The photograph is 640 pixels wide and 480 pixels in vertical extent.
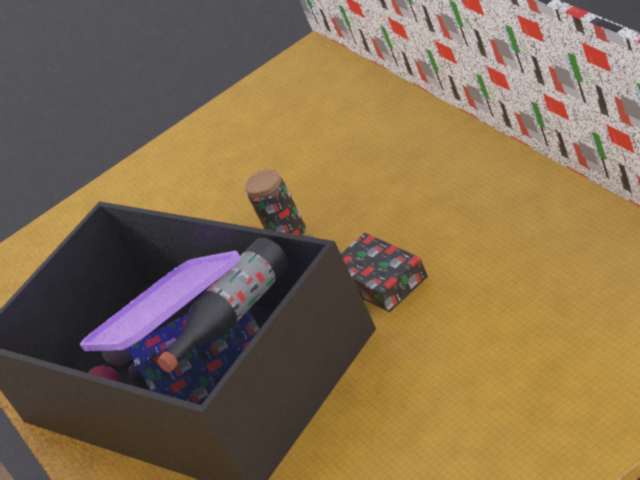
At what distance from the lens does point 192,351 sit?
2.508 m

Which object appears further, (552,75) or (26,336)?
(26,336)

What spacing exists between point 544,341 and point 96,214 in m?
0.941

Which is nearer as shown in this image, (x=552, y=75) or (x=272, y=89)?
(x=552, y=75)

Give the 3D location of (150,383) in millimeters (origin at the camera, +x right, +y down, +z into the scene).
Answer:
(-301, 255, 2510)

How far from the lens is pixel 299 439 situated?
2.424 metres

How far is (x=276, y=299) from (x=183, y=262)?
22.2cm

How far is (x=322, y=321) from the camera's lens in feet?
7.997

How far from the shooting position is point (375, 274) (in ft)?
8.519

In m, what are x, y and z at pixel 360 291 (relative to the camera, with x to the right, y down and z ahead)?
(0.075, 0.096, 2.622)

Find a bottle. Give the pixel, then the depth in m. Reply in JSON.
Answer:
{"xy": [228, 299], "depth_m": 2.414}

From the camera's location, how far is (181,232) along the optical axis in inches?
105.79

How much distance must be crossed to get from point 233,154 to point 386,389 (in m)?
0.916

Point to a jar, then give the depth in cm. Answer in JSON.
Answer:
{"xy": [274, 203], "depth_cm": 277.5}

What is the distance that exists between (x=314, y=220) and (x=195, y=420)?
72.0cm

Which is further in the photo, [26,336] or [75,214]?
[75,214]

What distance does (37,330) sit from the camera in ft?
8.896

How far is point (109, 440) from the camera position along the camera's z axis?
254.4 cm

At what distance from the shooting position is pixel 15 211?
201.11 inches
